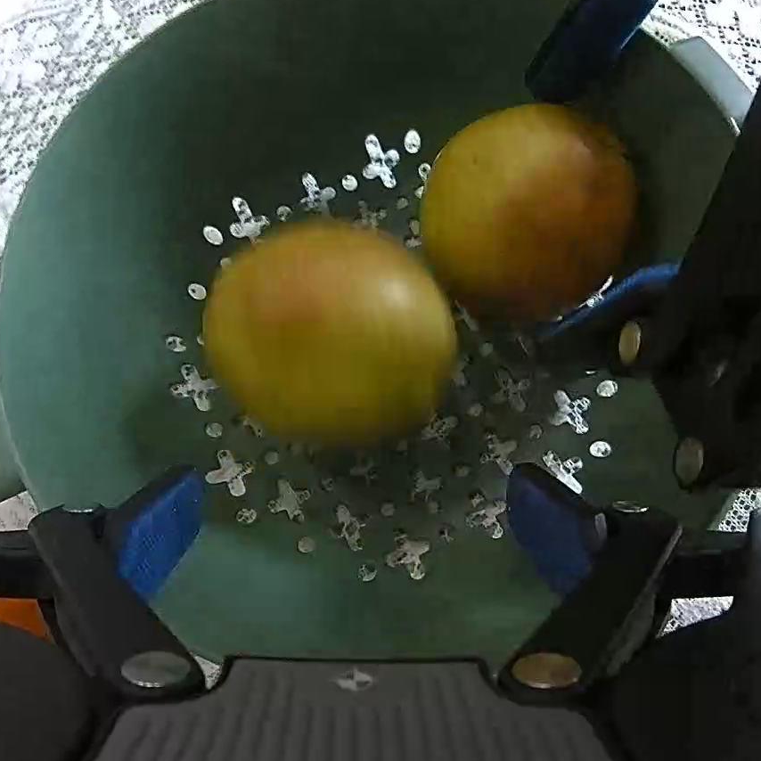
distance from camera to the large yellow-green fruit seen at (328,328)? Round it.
16 cm

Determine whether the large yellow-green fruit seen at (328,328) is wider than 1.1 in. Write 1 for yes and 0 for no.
1

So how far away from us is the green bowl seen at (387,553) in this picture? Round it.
19 cm

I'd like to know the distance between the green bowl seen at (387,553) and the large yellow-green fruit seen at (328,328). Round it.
8 cm

